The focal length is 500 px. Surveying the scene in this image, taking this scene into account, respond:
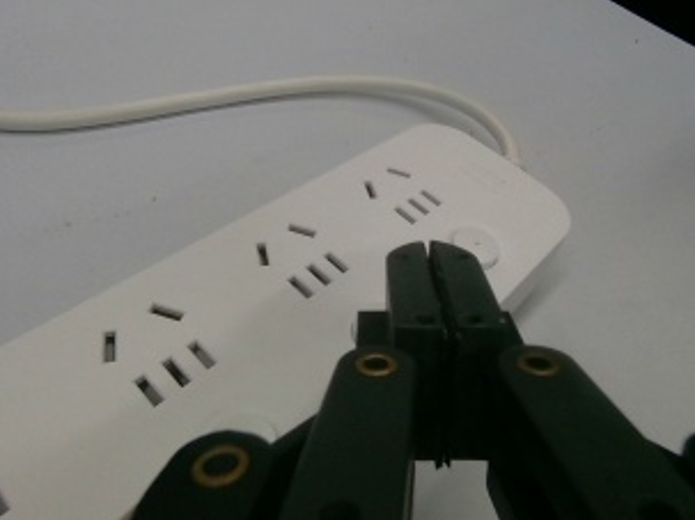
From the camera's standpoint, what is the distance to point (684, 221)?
0.713 ft

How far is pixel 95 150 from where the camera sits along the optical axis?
19.4 cm

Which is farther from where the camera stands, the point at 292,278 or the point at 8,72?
the point at 8,72

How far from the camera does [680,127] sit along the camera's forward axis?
27.2 cm

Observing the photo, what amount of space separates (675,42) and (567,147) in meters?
0.201

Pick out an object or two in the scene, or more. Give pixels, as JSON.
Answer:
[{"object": "round switch button", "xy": [475, 243]}]

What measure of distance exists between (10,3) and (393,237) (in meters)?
0.239

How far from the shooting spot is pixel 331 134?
0.724 feet

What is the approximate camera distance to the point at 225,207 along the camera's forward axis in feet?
0.603

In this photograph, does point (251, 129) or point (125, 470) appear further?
point (251, 129)

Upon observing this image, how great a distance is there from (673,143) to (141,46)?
27.9cm

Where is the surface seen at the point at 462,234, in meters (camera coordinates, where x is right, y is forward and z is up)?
(0.034, 0.147, 0.008)

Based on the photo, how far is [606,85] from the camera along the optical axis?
28.9 centimetres

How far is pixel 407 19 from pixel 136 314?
0.858ft

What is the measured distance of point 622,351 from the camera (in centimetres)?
16.7

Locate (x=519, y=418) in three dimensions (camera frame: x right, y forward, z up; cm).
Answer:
(2.2, 6.3, -2.0)

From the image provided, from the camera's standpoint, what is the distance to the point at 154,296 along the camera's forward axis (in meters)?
0.121
